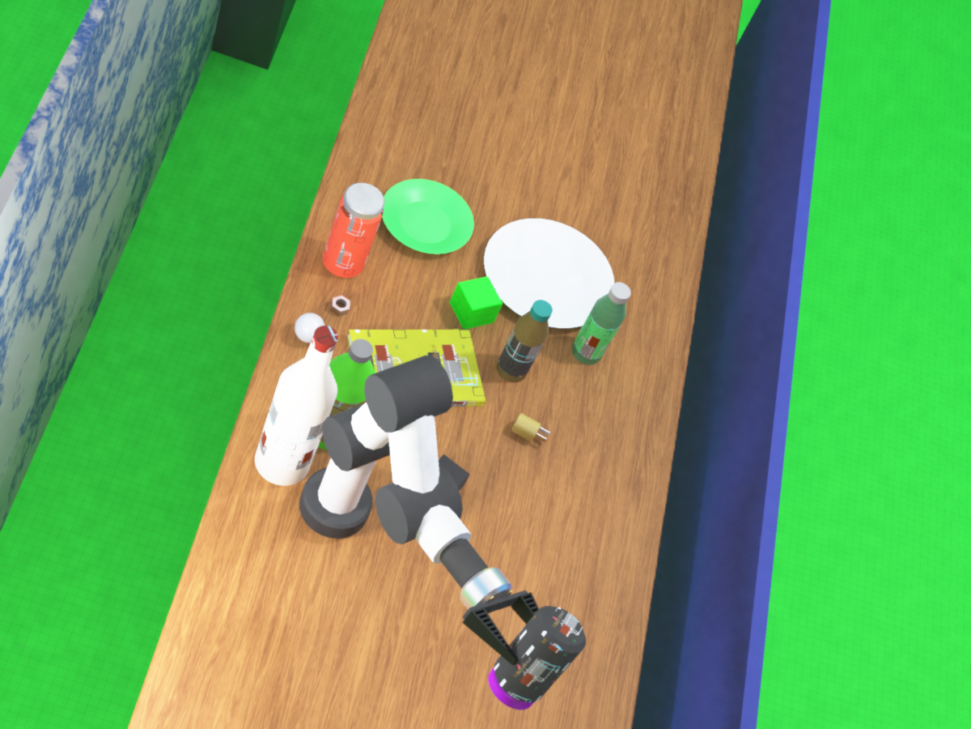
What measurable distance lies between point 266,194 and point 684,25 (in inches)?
37.69

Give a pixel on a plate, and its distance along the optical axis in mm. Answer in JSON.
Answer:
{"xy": [427, 216], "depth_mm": 2661}

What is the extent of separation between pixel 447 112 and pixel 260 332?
0.734 m

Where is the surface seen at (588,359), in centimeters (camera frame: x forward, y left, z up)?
(257.5, -15.5, 0.8)

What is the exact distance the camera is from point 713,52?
307.4cm

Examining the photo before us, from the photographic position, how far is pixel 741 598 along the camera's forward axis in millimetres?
2185

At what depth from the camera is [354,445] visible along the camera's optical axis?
6.974 ft

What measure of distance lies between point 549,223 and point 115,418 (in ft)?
3.100

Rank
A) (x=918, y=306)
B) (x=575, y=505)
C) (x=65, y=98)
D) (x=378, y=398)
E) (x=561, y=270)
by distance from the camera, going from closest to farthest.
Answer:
(x=378, y=398), (x=65, y=98), (x=575, y=505), (x=561, y=270), (x=918, y=306)

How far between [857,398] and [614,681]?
1545 millimetres

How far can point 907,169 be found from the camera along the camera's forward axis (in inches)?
162.31

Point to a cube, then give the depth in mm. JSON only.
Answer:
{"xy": [476, 302], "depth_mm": 2527}

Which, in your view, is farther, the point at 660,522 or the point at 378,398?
the point at 660,522

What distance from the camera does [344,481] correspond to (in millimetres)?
2214

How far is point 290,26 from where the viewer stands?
3825 millimetres

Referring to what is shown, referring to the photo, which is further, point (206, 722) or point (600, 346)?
point (600, 346)

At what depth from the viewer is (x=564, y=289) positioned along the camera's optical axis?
265.3cm

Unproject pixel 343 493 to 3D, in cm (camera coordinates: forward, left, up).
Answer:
(223.8, 18.5, -16.9)

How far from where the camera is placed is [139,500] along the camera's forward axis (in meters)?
3.052
